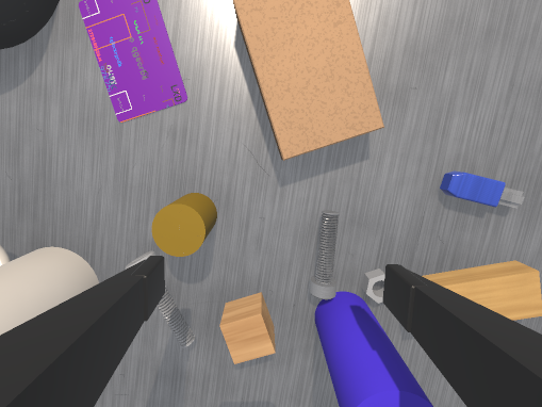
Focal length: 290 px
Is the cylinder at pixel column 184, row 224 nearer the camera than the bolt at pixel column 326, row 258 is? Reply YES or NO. YES.
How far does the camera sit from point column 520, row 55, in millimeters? Approximately 198 mm.
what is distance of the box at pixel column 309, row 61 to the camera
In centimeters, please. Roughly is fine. Around 17 cm.
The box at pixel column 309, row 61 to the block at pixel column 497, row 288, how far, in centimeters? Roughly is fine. My estimate is 19 cm.
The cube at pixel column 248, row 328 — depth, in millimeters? It's about 199 mm away.
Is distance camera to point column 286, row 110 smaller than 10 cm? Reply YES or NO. NO.
